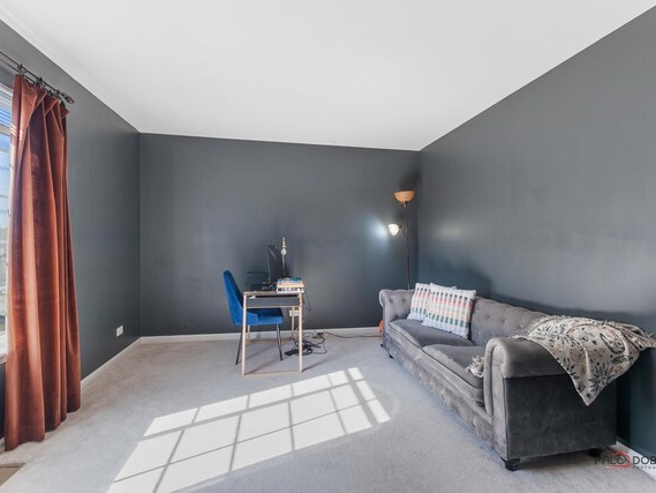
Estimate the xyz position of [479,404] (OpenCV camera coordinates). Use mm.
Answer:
(924, 965, 2039)

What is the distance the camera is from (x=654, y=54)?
1.88m

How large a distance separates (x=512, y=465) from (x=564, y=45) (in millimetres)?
2676

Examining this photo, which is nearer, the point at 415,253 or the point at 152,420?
the point at 152,420

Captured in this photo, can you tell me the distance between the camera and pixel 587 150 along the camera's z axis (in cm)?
228

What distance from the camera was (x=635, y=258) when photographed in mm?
1966

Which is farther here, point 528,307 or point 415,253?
point 415,253

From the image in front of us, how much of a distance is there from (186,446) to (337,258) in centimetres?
296

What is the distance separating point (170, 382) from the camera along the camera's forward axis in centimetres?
307

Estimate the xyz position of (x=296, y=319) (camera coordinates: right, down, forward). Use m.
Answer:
(-0.41, 0.98, 4.55)

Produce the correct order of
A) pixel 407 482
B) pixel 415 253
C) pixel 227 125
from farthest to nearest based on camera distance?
pixel 415 253
pixel 227 125
pixel 407 482

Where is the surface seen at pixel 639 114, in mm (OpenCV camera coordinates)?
(1850, -781, 1957)

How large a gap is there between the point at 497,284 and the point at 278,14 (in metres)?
2.85

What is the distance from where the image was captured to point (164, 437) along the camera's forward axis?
221 centimetres

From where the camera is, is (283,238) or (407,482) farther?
(283,238)

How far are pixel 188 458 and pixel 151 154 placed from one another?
3619 millimetres

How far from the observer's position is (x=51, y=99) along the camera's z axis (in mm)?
2376

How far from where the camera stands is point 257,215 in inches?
178

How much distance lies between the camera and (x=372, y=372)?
3.27 meters

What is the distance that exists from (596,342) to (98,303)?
3943 mm

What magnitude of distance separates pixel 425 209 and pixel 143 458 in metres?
4.03

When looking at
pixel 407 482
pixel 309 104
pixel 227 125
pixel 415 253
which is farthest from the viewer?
pixel 415 253

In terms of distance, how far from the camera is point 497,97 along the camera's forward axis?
10.2 feet
